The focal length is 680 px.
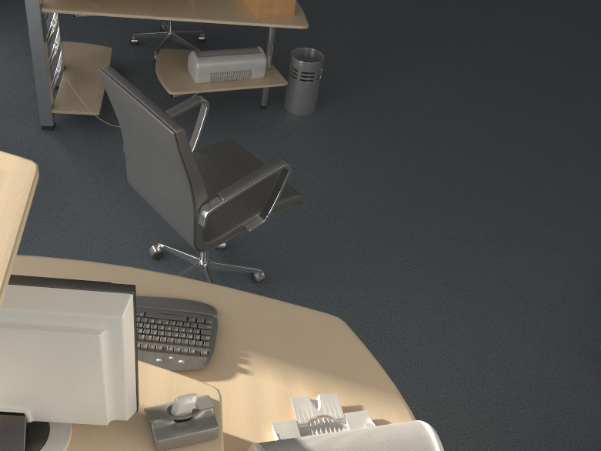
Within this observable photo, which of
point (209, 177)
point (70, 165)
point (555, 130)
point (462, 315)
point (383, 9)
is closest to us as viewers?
point (209, 177)

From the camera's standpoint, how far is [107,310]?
124 centimetres

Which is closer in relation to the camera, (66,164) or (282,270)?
(282,270)

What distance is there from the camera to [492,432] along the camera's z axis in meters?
2.71

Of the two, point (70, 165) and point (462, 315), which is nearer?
point (462, 315)

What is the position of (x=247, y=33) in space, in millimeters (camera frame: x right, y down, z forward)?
(-408, -1470, 5220)

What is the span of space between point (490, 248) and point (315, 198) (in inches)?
37.5

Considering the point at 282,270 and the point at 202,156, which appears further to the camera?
the point at 282,270

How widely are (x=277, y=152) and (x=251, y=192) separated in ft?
4.19

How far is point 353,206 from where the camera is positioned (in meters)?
3.71

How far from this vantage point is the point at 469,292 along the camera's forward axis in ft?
10.9

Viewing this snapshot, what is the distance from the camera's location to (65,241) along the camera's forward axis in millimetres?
3201

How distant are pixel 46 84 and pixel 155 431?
2.78 m

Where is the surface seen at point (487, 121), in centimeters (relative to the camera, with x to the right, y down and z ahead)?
(125, -69, 463)

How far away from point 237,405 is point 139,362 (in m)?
0.29

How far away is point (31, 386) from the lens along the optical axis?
1.34 m

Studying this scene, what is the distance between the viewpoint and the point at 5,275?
1.01 meters

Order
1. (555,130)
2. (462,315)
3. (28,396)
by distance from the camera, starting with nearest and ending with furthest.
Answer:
(28,396), (462,315), (555,130)

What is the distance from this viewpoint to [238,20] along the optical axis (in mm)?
3618

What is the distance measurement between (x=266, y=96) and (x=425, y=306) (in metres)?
1.83

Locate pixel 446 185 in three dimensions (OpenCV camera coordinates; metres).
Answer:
(0.84, -0.23, 3.98)

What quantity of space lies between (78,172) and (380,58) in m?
2.57

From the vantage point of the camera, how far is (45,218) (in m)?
3.31
